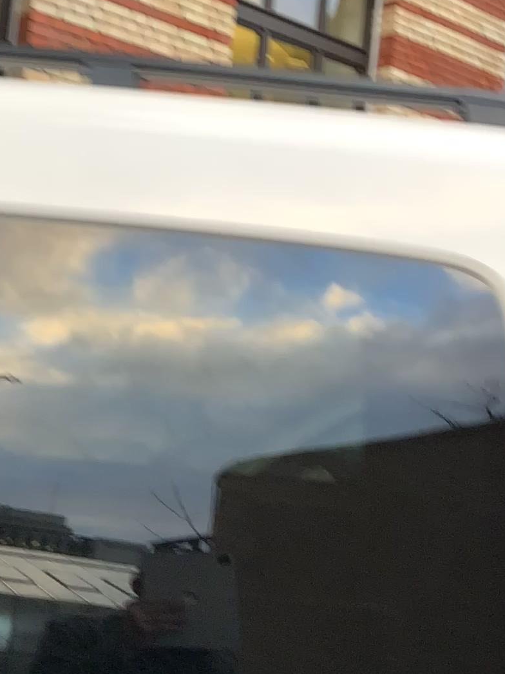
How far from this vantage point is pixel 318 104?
117 cm

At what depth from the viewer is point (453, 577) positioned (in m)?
0.98

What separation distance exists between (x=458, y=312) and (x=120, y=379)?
347 millimetres

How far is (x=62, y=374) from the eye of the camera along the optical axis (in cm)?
97

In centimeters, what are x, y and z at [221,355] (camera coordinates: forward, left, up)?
(100, 3, -2)

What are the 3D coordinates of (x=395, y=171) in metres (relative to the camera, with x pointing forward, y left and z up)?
(1.07, -0.15, 0.17)

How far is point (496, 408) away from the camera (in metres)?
1.00

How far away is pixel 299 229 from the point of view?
1.06 m

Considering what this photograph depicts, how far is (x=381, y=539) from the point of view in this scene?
1.00m

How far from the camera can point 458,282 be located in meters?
1.07

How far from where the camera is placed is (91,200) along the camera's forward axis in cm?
105

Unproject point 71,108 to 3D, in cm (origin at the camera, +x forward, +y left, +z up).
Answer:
(109, 20, 25)

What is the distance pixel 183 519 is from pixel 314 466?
134mm

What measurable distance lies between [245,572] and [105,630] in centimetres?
14

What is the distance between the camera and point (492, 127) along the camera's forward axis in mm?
1120
